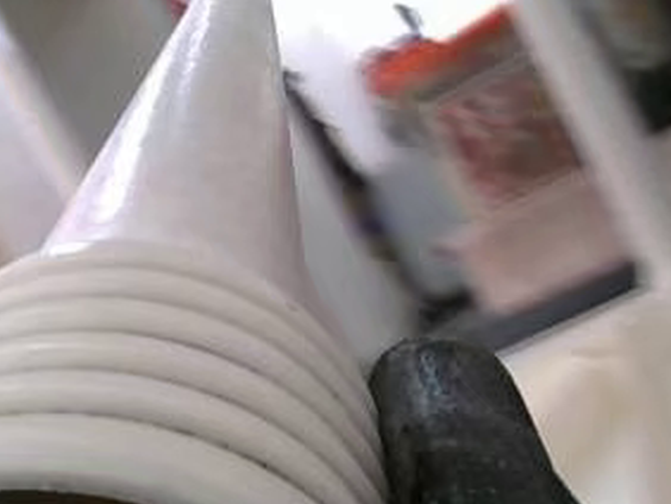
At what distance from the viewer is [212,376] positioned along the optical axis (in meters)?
0.064

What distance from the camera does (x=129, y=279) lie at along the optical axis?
0.223 feet

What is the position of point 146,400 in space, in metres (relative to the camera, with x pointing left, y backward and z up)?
(0.012, -0.060, -0.009)

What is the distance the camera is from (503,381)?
0.083 meters

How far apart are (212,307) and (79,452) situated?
17 millimetres

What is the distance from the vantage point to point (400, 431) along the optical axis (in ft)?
0.239

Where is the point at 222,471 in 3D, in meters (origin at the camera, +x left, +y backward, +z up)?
(0.007, -0.058, -0.013)

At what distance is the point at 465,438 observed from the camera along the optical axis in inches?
2.80

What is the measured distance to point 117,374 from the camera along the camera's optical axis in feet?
0.200

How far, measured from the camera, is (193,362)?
0.209 feet

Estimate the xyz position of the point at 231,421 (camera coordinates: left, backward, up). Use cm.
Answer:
(0.7, -6.2, -1.1)

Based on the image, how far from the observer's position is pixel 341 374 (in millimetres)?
76

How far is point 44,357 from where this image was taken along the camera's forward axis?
0.203 feet
